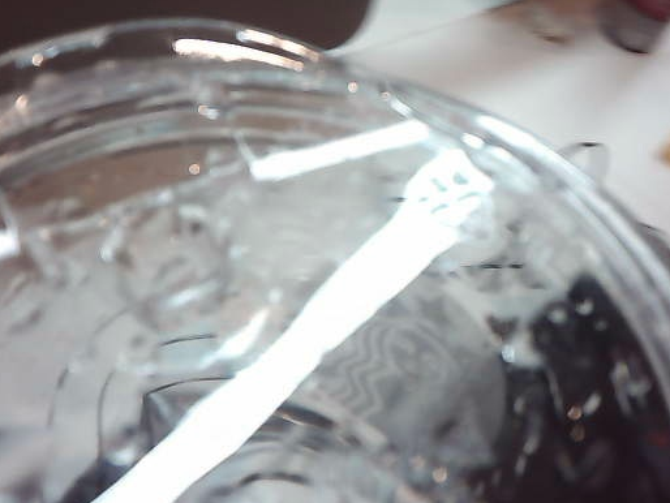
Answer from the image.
Estimate depth: pixel (x=253, y=24).
Options: 487 millimetres | 259 millimetres | 138 millimetres
487 millimetres
Give the depth of pixel (x=151, y=11) relative to the camera.
Options: 195 millimetres | 412 millimetres
412 millimetres
please estimate depth for pixel (x=661, y=215)
Options: 547 millimetres | 330 millimetres
547 millimetres
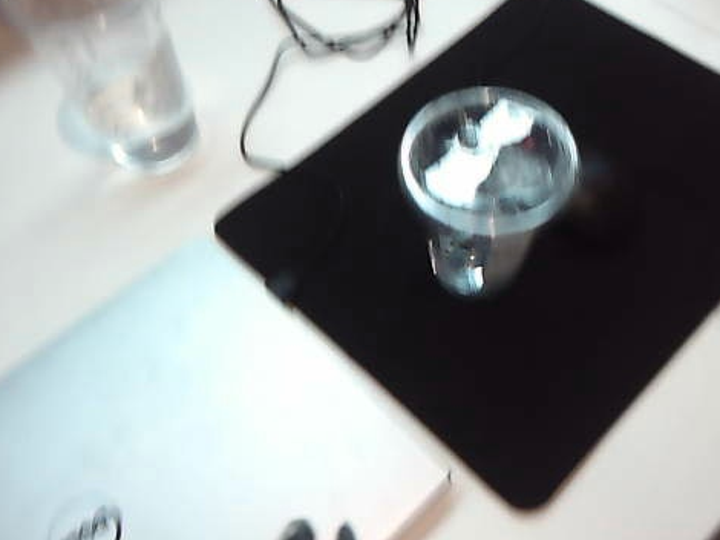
Estimate depth: the cup located at (x=489, y=178).
Options: 228 millimetres | 563 millimetres | 885 millimetres | 358 millimetres
358 millimetres
Give the depth of pixel (x=438, y=26) relative to the camera.
Options: 1165 millimetres | 139 millimetres | 573 millimetres | 282 millimetres
573 millimetres
please estimate depth for pixel (x=264, y=114)
Options: 538 millimetres | 337 millimetres | 857 millimetres
538 millimetres
